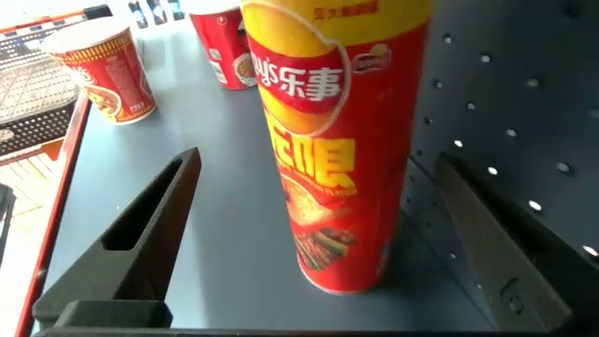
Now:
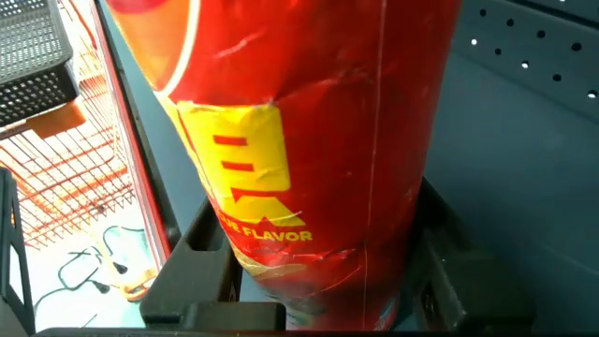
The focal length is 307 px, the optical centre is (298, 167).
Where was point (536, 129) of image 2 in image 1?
hidden
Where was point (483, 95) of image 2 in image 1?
hidden
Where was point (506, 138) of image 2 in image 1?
hidden
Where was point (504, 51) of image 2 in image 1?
hidden
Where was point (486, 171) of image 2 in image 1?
hidden
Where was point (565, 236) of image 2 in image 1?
[351, 319]
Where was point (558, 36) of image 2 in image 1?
hidden
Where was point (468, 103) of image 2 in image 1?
hidden
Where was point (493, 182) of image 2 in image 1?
hidden
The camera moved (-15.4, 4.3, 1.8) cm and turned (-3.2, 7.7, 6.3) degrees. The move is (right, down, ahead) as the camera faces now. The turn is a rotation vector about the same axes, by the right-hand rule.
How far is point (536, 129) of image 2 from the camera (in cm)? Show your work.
Match in image 1: hidden, so can't triangulate
Estimated depth: about 23.9 cm
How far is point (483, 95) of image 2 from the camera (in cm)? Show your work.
Match in image 1: hidden, so can't triangulate
Estimated depth: about 27.1 cm
